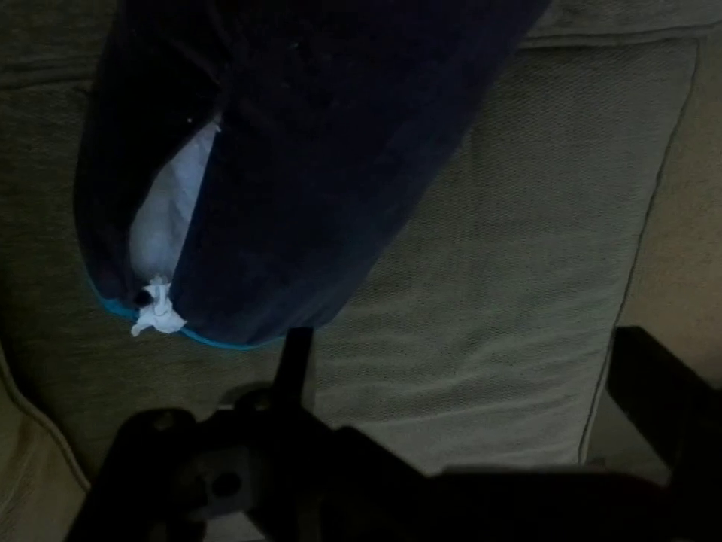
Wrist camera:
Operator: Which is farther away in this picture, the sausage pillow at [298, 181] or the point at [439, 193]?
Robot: point at [439, 193]
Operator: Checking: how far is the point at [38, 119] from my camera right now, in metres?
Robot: 0.337
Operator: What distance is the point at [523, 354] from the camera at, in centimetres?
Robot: 55.7
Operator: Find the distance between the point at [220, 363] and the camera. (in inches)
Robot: 18.5
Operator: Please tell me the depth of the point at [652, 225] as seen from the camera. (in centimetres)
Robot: 111.5
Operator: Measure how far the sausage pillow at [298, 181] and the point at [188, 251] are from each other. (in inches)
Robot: 2.4
